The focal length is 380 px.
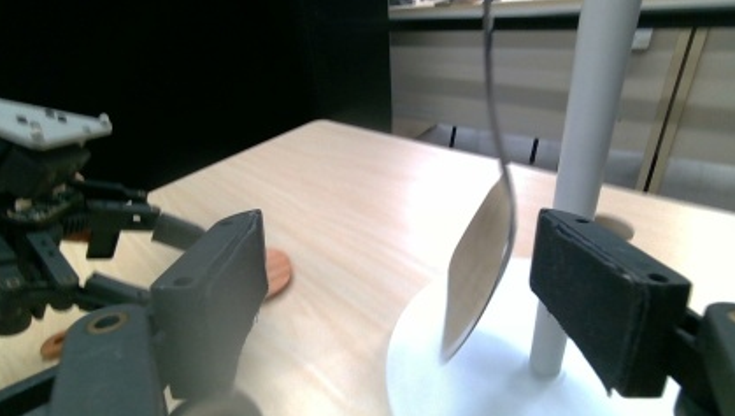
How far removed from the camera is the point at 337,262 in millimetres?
382

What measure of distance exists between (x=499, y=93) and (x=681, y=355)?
1578 mm

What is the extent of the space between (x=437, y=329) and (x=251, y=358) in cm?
14.5

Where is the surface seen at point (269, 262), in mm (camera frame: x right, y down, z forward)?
(-99, 55, 382)

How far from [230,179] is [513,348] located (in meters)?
0.47

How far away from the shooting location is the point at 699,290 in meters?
0.30

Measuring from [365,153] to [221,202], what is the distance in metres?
0.23

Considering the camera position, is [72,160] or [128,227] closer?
[72,160]

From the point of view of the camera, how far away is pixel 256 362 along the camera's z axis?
0.959 feet

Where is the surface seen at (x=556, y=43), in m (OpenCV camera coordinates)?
(0.643, -0.561, 1.290)

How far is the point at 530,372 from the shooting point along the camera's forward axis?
0.799 feet

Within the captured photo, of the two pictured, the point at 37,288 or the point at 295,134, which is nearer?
the point at 37,288

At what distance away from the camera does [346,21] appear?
4.586 ft

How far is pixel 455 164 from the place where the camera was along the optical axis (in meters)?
0.53

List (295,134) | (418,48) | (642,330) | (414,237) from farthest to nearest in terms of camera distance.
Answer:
1. (418,48)
2. (295,134)
3. (414,237)
4. (642,330)

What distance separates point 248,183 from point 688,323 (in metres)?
0.55

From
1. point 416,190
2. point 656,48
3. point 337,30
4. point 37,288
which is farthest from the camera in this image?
point 337,30

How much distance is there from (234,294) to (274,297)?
0.29m

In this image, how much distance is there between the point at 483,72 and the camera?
1.50m

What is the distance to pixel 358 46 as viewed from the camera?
1.41m

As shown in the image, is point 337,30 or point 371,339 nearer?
point 371,339

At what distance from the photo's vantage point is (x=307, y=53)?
1.59 m

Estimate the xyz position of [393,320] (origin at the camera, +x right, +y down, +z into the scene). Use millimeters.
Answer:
(21, 91, 310)
